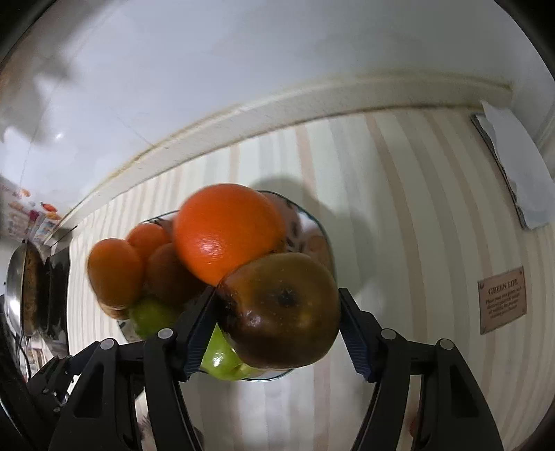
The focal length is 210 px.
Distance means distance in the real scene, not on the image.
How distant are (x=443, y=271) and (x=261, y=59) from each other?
250 mm

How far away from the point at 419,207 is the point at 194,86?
0.823ft

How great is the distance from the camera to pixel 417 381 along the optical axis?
113 millimetres

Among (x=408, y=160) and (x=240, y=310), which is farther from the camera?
(x=408, y=160)

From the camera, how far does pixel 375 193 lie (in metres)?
0.173

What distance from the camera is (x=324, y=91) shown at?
184 mm

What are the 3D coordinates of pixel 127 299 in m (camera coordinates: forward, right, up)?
(0.142, -0.124, -0.053)

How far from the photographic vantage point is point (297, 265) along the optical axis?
92 mm

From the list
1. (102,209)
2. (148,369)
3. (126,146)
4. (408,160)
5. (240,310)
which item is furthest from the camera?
(102,209)

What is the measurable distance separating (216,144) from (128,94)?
13.7 centimetres

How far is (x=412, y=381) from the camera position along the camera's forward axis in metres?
0.115

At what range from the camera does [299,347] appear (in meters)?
0.081

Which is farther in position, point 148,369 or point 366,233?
point 366,233

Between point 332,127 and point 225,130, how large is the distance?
0.125 metres

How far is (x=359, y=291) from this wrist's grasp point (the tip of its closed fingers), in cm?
7.0

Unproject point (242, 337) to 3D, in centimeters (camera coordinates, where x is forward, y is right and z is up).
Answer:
(8.5, -1.4, -4.4)

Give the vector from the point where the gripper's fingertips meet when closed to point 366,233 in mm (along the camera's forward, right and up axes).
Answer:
(37, 73, 39)

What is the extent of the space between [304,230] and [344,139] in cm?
11.4

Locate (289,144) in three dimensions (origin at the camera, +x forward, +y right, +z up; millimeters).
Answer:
(220, 15, 101)

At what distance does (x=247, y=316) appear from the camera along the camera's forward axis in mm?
84

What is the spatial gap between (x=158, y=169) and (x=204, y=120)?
0.116 m

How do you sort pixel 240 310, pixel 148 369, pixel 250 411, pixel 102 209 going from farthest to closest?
pixel 102 209, pixel 250 411, pixel 240 310, pixel 148 369

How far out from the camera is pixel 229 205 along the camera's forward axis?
125 millimetres

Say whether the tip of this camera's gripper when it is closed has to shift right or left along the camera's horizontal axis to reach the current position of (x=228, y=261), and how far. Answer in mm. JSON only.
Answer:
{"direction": "left", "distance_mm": 29}

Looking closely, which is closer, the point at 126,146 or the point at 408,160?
the point at 408,160

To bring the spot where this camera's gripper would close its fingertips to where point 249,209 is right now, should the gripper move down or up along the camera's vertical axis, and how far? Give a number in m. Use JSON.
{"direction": "up", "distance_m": 0.052}

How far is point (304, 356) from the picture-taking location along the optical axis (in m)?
0.082
